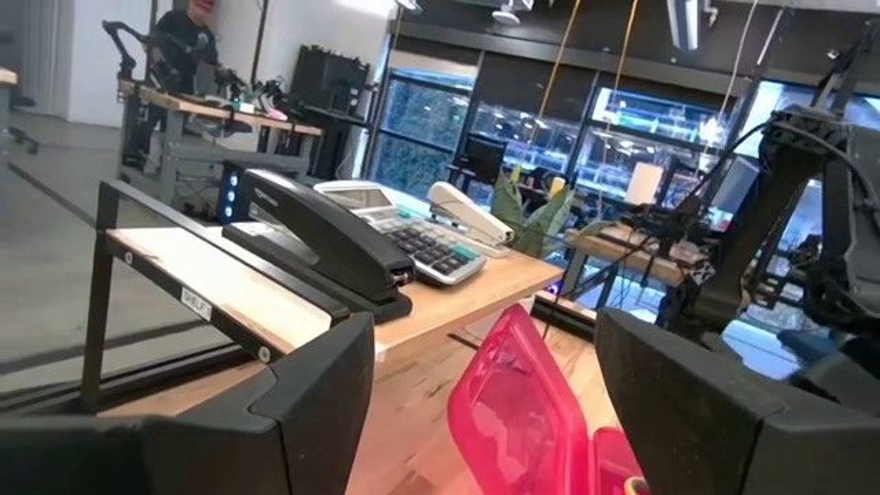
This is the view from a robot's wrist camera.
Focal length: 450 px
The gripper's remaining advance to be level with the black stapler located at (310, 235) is 18.5 cm.
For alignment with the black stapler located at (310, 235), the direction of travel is left.
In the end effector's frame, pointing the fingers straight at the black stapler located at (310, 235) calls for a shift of 10.0 cm to the left and 3.6 cm down.
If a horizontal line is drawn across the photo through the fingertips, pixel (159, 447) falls below it.
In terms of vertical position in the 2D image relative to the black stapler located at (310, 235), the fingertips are further down.
